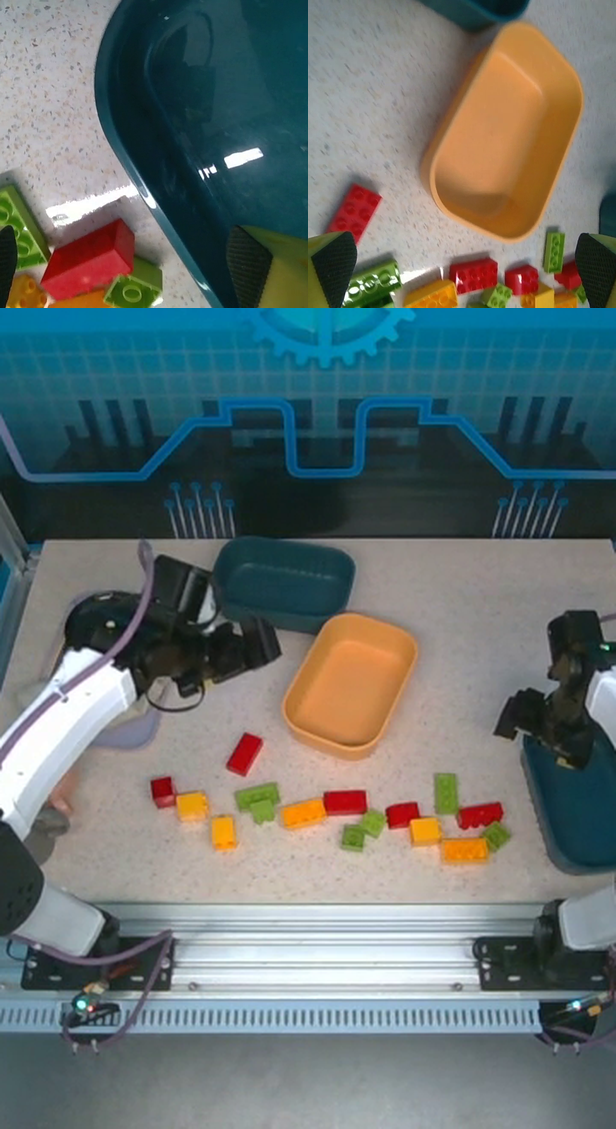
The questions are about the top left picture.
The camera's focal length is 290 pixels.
(1) Tell me the horizontal and vertical moves to align the end effector with the red brick at pixel [90, 259].
Solution: 1.9 cm to the left / 8.4 cm down.
(2) How far in the gripper's pointing direction does the red brick at pixel [90, 259] lie beyond the fingertips?
Solution: 6.3 cm.
